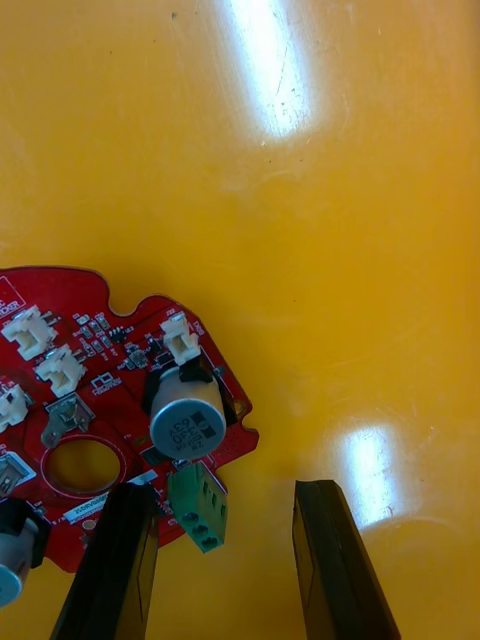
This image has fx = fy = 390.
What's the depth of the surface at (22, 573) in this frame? Roughly 9.2 cm.
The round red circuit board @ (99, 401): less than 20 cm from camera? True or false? true
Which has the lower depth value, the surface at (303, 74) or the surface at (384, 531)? The surface at (303, 74) is the nearer one.
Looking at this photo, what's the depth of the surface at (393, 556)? It's roughly 12.4 cm from the lens.
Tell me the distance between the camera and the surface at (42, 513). It's about 10.3 cm away.
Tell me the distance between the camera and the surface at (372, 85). The camera is 9.0 cm from the surface at (372, 85).
